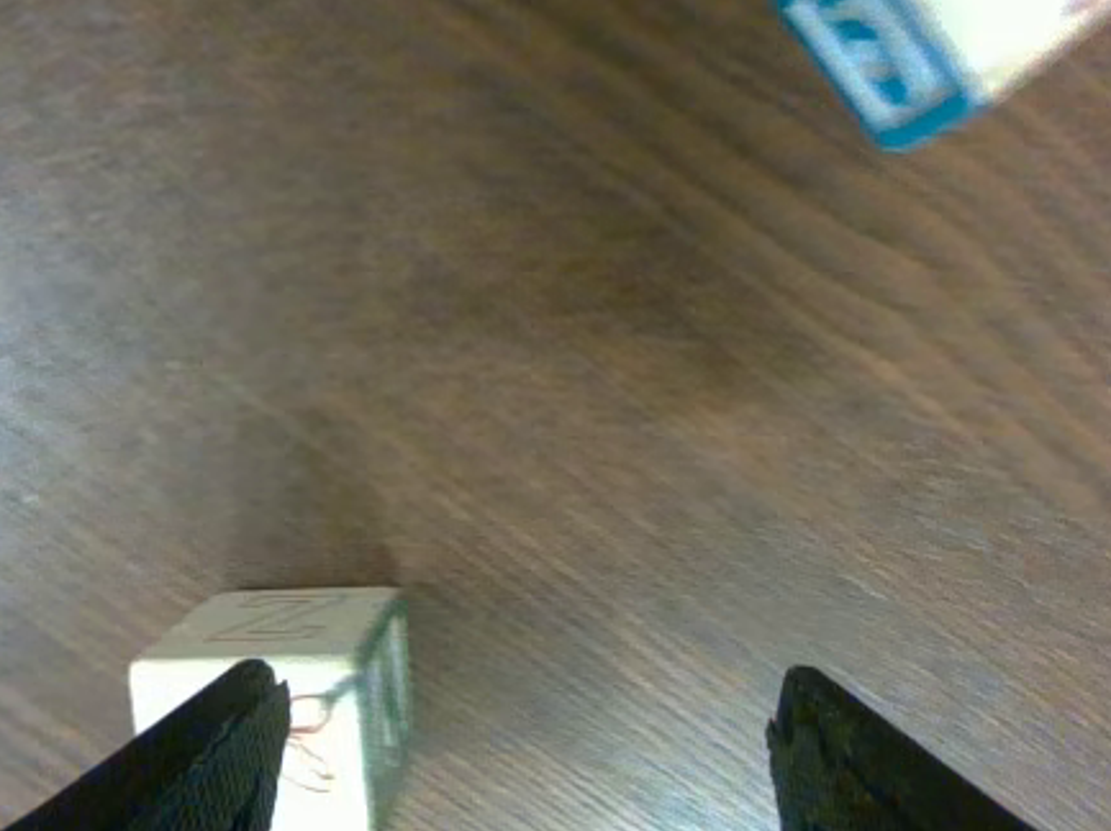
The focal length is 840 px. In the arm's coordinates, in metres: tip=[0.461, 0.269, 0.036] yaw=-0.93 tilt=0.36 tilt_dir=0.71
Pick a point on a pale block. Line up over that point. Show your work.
Pale block: pixel (329, 632)
Spot straight below the gripper: (531, 593)
Offset right in the image ≈ -0.029 m
Offset up in the image ≈ -0.001 m
Image right, in the arm's axes = (cos(yaw), sin(yaw)) = (cos(-0.93), sin(-0.93)) = (0.598, -0.802)
Image up, in the arm's axes = (-sin(yaw), cos(yaw)) = (0.802, 0.598)
Move = offset right × image right + offset up × image up = -0.029 × (0.598, -0.802) + (-0.001) × (0.802, 0.598) = (-0.018, 0.023) m
New position = tip + move = (0.461, 0.269) + (-0.018, 0.023) = (0.443, 0.292) m
Length of the move = √((-0.018)² + 0.023²) = 0.029 m
Lined up already (within 0.02 m)? 0.029 ≥ 0.02, so no
